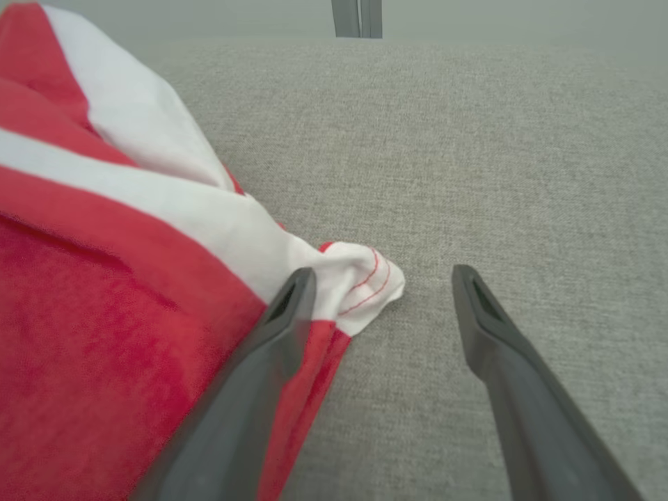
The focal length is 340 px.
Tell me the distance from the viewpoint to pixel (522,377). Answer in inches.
2.6
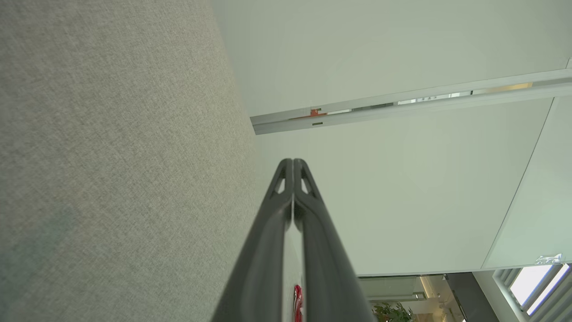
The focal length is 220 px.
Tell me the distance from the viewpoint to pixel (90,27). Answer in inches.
5.5
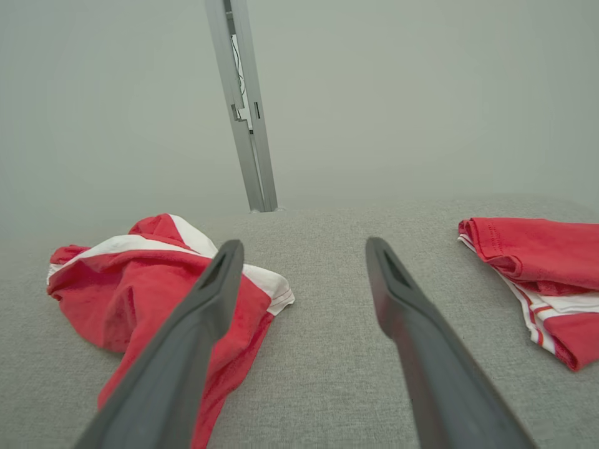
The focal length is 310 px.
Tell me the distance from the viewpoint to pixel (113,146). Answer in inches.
29.4
